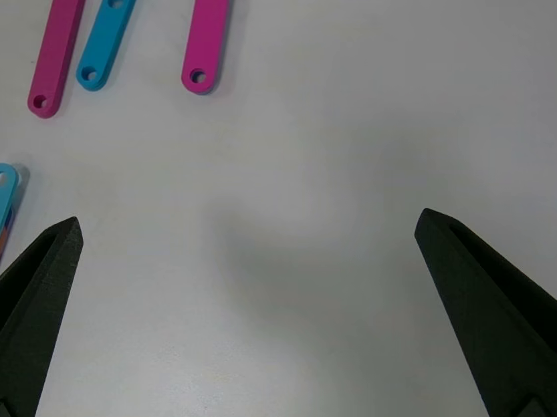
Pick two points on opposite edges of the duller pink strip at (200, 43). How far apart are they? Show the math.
True size ~ 2.2 cm
Endpoints: (187, 41), (222, 48)
Size in pixels = sqrt((222 - 187)**2 + (48 - 41)**2) = 36 px
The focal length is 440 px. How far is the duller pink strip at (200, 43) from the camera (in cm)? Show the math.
Distance from the camera = focal length * true size / size in pixels = 440 * 2.2 / 36 = 26.9 cm
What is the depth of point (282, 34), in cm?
26.1
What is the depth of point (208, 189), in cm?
25.4
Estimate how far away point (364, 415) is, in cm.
22.4
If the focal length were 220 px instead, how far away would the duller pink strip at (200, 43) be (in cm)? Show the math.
Distance from the camera = focal length * true size / size in pixels = 220 * 2.2 / 36 = 13.4 cm
